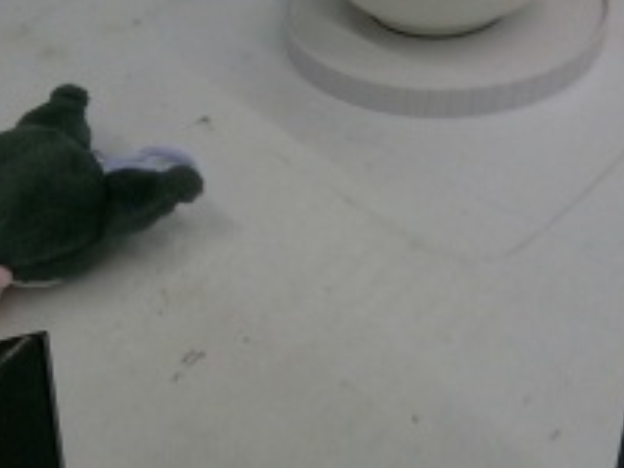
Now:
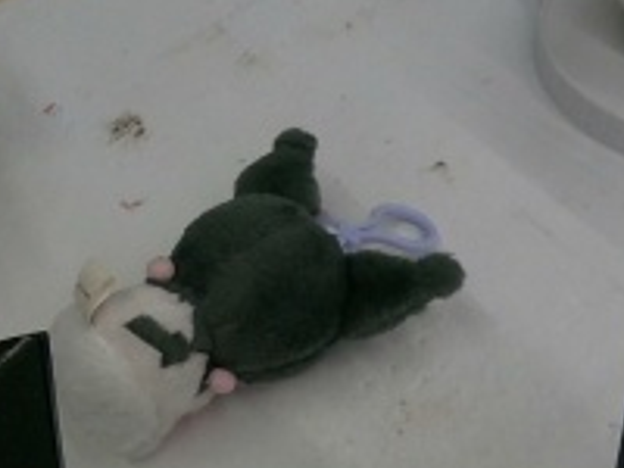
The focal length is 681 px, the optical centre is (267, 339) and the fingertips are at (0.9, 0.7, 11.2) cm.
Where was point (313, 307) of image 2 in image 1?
[70, 204]
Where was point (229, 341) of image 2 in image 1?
[0, 237]
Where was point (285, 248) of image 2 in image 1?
[43, 158]
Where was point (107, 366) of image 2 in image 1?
out of view
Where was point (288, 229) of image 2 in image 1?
[47, 145]
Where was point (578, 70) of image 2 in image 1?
[311, 40]
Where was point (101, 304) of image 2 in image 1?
out of view
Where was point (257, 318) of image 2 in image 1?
[21, 214]
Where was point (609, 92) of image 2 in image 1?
[334, 54]
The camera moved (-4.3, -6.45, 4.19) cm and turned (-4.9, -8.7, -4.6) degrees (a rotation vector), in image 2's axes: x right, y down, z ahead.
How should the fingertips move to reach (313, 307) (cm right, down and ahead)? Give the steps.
Same point in image 1: (70, 204)
Lens distortion: small
With the camera's turn undone = (70, 204) rotated by (4.9, 8.7, 4.6) degrees = (189, 136)
Shift in y = 136 - 307 = -171 px
Pixels from centre = 136 - 339 = -203 px
Depth = (focal length * move down - pixels from centre * move ahead) / shift = (681 * (-6.45) - (-203) * 4.19) / (-171) = (-4392.45 - (-850.57)) / (-171) = -3541.88 / (-171) = 20.7 cm
Right of the camera = (x - centre x) * depth / focal length = (313 - 267) * 20.7 / 681 = 1.4 cm
Down from the camera = (y - centre y) * depth / focal length = (307 - 339) * 20.7 / 681 = -1.0 cm
From the fingertips = (right, down, depth) - fingertips = (1.4, -1.0, 20.7) - (0.9, 0.7, 11.2) = (0.5, -1.7, 9.5) cm
Is that point where the fingertips would close? no
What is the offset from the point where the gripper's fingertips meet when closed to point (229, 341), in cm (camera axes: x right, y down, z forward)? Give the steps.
Same point in image 1: (0, 237)
Lens distortion: small
With the camera's turn undone = (0, 237) rotated by (4.9, 8.7, 4.6) degrees = (121, 166)
Shift in y = 166 - 341 = -175 px
Pixels from centre = 166 - 339 = -173 px
Depth = (focal length * move down - pixels from centre * move ahead) / shift = (681 * (-6.45) - (-173) * 4.19) / (-175) = (-4392.45 - (-724.87)) / (-175) = -3667.58 / (-175) = 21.0 cm
Right of the camera = (x - centre x) * depth / focal length = (229 - 267) * 21.0 / 681 = -1.2 cm
Down from the camera = (y - centre y) * depth / focal length = (341 - 339) * 21.0 / 681 = 0.1 cm
From the fingertips = (right, down, depth) - fingertips = (-1.2, 0.1, 21.0) - (0.9, 0.7, 11.2) = (-2.1, -0.6, 9.8) cm
Is that point where the fingertips would close? no
